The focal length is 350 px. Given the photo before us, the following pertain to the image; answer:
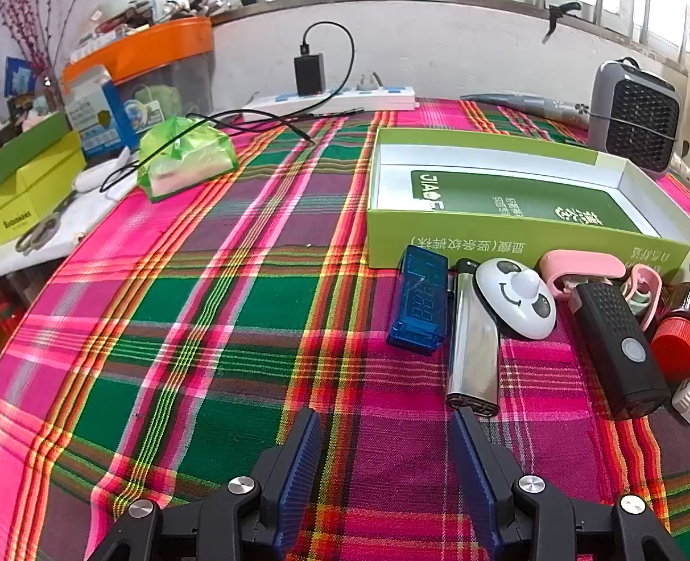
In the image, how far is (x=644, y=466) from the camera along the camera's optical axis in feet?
0.281

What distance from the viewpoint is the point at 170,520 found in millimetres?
62

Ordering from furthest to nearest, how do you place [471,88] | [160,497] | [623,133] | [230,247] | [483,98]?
[471,88], [483,98], [623,133], [230,247], [160,497]

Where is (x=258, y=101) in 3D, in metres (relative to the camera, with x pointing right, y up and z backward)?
(-0.143, 0.288, -0.499)

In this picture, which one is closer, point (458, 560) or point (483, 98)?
point (458, 560)

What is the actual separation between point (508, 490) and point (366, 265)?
5.56 inches

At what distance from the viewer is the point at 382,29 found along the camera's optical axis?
0.558m

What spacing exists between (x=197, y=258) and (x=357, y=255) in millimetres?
107

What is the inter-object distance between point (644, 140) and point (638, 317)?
27.8cm

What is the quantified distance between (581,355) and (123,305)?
25.9cm

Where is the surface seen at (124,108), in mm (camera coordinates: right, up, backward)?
(-404, 323, -487)

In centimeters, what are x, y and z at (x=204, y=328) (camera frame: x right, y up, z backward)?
(-7.3, -2.2, -16.9)

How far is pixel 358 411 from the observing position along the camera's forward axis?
0.126 meters

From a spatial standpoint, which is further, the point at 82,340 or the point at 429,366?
the point at 82,340

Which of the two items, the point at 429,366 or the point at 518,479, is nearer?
the point at 518,479

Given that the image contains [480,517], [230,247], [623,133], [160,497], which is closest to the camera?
[480,517]

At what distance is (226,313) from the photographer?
175 mm

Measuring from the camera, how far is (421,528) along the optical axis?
8.9 centimetres

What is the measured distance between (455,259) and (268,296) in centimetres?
9.9

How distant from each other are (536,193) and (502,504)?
0.820ft

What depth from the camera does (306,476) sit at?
0.090m

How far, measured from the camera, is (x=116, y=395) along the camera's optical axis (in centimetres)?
14.1

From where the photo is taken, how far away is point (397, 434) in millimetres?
117
